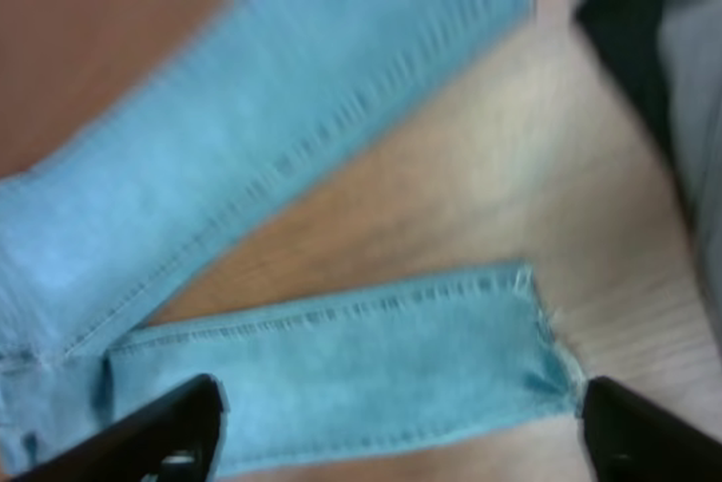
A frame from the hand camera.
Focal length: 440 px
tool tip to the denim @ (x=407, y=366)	12 inches
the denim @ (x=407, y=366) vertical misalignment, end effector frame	down by 8 inches
